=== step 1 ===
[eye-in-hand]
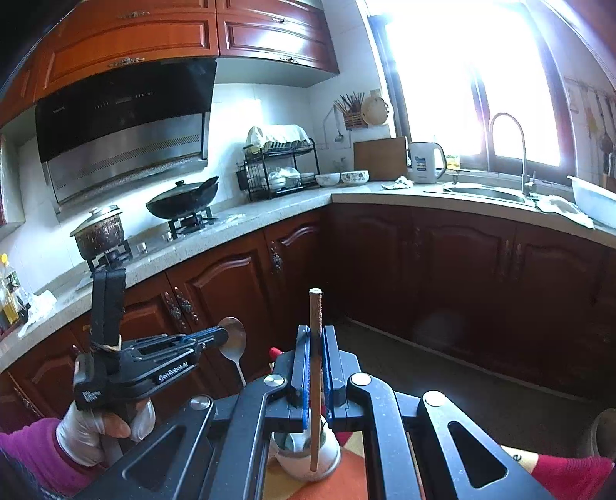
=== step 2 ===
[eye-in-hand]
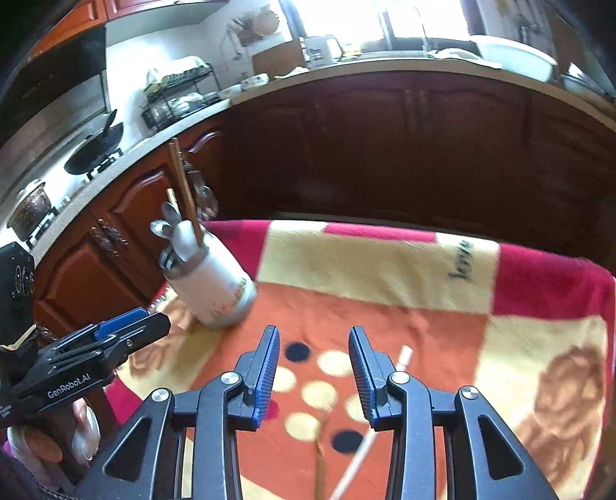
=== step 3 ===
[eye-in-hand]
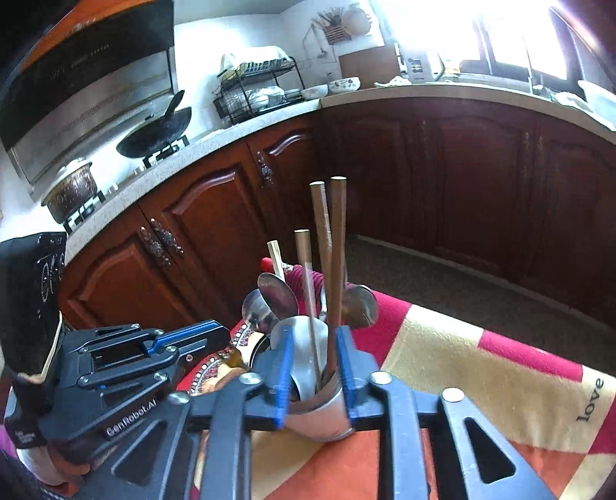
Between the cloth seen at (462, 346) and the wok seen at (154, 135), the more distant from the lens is the wok.
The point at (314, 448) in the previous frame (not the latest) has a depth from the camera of twenty centimetres.
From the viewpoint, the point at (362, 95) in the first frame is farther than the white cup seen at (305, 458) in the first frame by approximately ninety-three centimetres.
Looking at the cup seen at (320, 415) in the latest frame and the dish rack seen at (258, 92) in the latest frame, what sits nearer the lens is the cup.
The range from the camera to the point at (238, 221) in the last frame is seventy-six centimetres.
